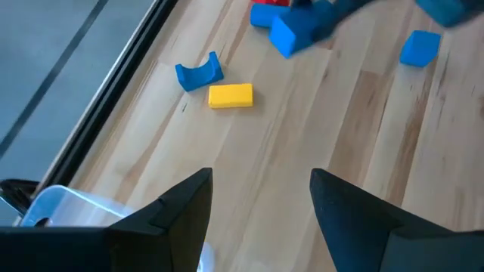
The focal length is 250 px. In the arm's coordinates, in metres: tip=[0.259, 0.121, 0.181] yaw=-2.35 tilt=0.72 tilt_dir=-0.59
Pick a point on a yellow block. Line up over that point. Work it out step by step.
Yellow block: pixel (232, 95)
Where the gripper would land: (279, 210)
Gap right in the image ≈ -0.055 m
Gap up in the image ≈ 0.150 m
Image right, in the arm's axes = (cos(yaw), sin(yaw)) = (cos(-2.35), sin(-2.35)) = (-0.703, -0.711)
Image up, in the arm's axes = (-sin(yaw), cos(yaw)) = (0.711, -0.703)
Move = gap right · image right + gap up · image up = -0.055 · (-0.703, -0.711) + 0.150 · (0.711, -0.703) = (0.145, -0.066) m
Target = tip + move = (0.259, 0.121) + (0.145, -0.066) = (0.404, 0.055) m
Distance to move = √(0.145² + (-0.066)²) = 0.159 m
Lined up before the move (within 0.02 m)? 0.159 ≥ 0.02, so no
